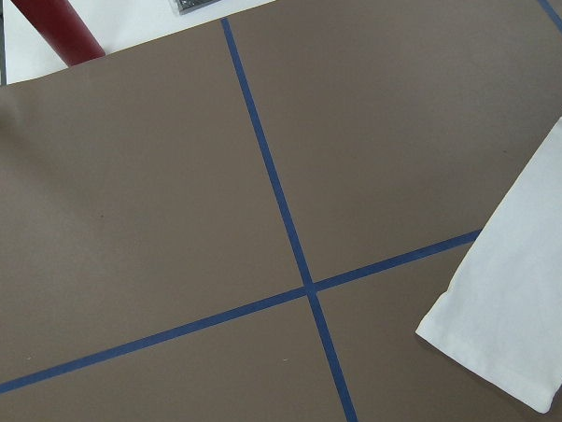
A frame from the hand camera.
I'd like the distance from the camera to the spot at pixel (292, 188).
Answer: 50.5 centimetres
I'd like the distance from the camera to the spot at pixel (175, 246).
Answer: 49.6 centimetres
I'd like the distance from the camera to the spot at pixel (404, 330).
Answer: 43.4 centimetres
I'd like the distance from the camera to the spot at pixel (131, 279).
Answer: 48.8 centimetres
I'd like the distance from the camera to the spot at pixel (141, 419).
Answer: 43.4 centimetres
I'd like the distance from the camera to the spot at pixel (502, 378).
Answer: 40.7 centimetres
